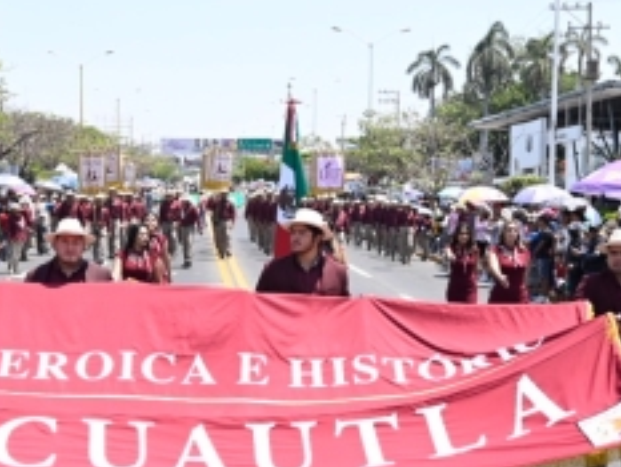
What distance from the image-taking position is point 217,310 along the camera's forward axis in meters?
8.67

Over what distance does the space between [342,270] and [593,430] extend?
8.61 feet

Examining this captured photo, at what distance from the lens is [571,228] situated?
26.5m

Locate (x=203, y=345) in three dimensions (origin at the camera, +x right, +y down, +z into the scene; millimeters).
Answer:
(-629, 660, 8485)

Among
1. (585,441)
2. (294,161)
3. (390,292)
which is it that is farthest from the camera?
(390,292)

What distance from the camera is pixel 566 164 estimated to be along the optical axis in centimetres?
5817

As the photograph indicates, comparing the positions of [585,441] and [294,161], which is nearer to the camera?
[585,441]

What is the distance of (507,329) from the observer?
894 centimetres

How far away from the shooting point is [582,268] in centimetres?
2259

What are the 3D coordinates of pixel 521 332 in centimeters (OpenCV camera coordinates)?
(129, 61, 891)

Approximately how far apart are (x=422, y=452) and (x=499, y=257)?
688cm

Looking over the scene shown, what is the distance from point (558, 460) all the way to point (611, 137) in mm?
62789

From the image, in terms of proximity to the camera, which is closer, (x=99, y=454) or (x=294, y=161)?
(x=99, y=454)

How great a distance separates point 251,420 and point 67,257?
2.11m

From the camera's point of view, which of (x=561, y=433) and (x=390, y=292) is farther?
(x=390, y=292)

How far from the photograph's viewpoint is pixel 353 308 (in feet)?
29.1

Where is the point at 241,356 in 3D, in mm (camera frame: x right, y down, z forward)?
(-406, 716, 8414)

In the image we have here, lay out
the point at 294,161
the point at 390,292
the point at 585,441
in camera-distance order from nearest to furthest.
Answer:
the point at 585,441 < the point at 294,161 < the point at 390,292

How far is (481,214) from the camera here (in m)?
24.5

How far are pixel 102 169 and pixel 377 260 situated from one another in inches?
491

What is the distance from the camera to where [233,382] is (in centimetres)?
819

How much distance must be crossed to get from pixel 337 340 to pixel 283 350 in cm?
35

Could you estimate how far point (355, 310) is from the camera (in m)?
8.84
